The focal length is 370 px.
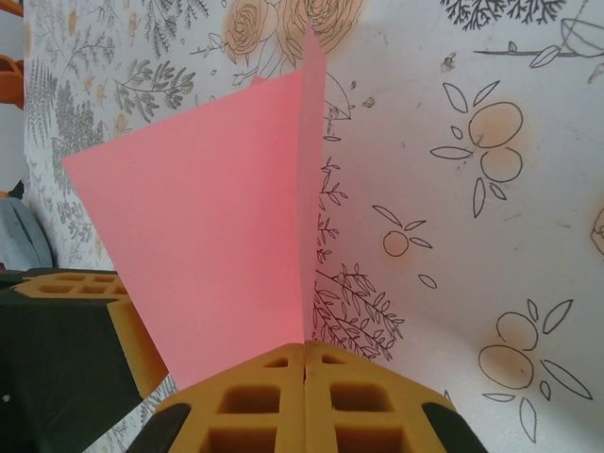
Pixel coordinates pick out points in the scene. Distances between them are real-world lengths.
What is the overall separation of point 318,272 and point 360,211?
0.029m

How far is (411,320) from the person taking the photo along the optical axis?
0.366 feet

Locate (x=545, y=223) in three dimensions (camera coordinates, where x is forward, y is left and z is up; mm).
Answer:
(86, -57, 1)

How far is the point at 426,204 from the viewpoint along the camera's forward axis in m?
0.107

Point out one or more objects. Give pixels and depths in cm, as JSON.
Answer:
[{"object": "paper plane", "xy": [217, 217], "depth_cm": 10.3}]

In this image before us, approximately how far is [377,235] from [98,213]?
8.4 cm

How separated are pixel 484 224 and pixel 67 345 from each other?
12.7 cm

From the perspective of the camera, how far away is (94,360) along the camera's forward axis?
0.118 meters

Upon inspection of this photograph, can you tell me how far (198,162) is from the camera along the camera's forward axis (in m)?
0.099

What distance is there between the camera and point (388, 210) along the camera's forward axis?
0.115 meters

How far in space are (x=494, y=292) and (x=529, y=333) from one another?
0.012m

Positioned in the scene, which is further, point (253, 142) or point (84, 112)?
point (84, 112)

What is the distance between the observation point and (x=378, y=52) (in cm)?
11.5

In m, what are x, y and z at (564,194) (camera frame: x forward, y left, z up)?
(0.084, -0.059, 0.007)

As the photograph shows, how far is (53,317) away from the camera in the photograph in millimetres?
112

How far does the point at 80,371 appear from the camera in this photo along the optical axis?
0.117 m

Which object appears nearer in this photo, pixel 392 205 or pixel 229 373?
pixel 229 373
